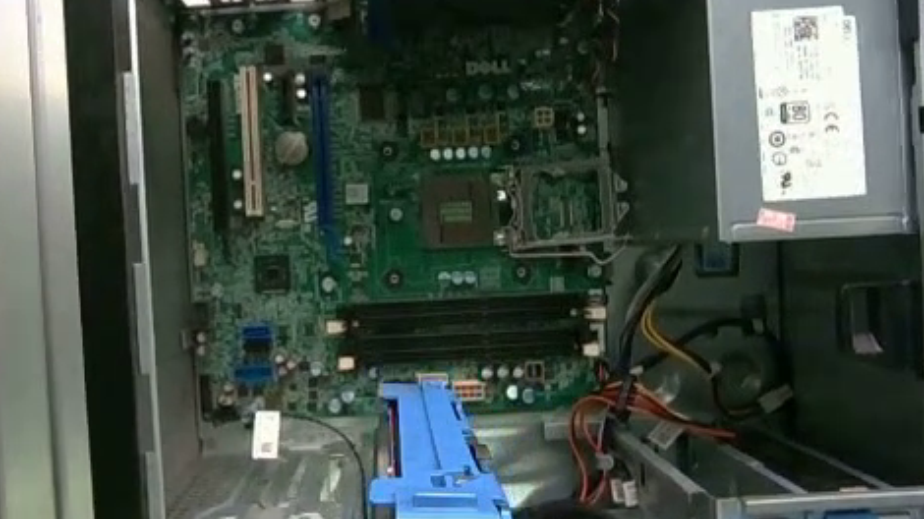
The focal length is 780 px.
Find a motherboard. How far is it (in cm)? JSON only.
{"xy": [404, 201], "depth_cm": 46.4}
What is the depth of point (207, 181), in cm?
46.4
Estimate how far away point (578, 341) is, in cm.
45.1
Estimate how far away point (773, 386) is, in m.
0.46
